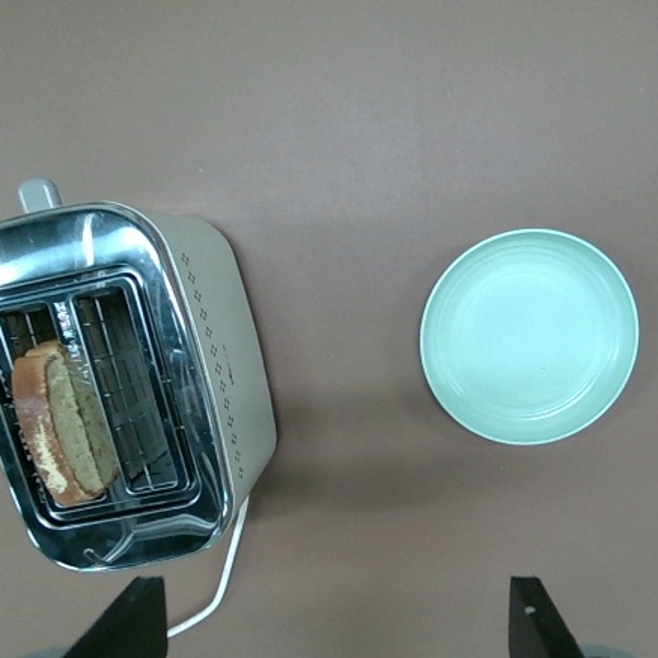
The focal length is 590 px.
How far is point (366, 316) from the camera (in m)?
0.551
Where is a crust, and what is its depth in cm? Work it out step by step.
Position in the image: (29, 380)
Endpoints: (33, 350), (70, 505)
Size in pixels = √((70 − 33)² + (505 − 350)²) = 159 px
Actual size ≈ 9.9 cm
Distance = focal length × actual size ÷ size in pixels = 590 × 9.9 ÷ 159 = 36.7 cm
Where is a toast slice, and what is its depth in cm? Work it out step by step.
Position in the image: (62, 422)
Endpoints: (35, 347), (90, 499)
Size in pixels = √((90 − 35)² + (499 − 347)²) = 162 px
Actual size ≈ 10.2 cm
Distance = focal length × actual size ÷ size in pixels = 590 × 10.2 ÷ 162 = 37.1 cm
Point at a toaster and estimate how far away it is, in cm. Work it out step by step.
Position in the image: (139, 292)
Endpoints: (72, 205), (171, 557)
Size in pixels = √((171 − 72)² + (557 − 205)²) = 366 px
Actual size ≈ 24.2 cm
Distance = focal length × actual size ÷ size in pixels = 590 × 24.2 ÷ 366 = 39.0 cm
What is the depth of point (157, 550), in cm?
40.4
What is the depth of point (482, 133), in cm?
51.8
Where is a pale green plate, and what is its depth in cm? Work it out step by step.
Position in the image: (530, 322)
Endpoints: (420, 336), (637, 336)
Size in pixels = 637 − 420 = 217 px
Actual size ≈ 19.8 cm
Distance = focal length × actual size ÷ size in pixels = 590 × 19.8 ÷ 217 = 53.8 cm
